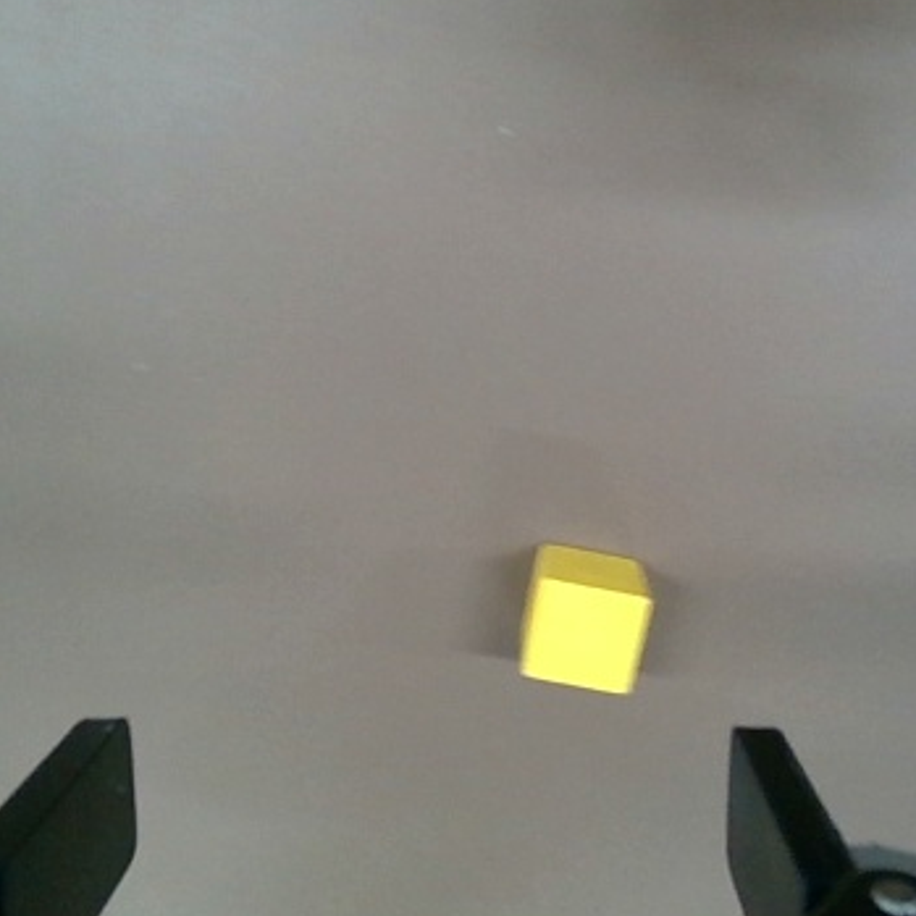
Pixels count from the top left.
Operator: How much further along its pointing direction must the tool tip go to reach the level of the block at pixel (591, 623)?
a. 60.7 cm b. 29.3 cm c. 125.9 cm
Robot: b
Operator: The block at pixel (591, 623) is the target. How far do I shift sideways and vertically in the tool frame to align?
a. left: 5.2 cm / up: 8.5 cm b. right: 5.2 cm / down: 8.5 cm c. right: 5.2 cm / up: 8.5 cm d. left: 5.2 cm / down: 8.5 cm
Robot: b
